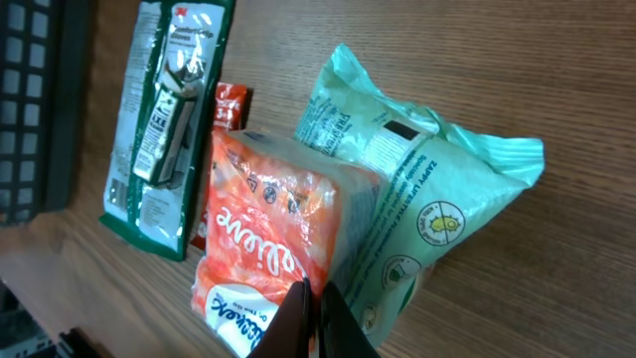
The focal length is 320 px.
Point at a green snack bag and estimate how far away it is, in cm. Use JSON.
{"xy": [458, 172], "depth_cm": 9.0}
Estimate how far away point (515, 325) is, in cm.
17.9
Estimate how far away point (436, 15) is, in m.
0.199
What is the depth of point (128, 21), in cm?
37.6
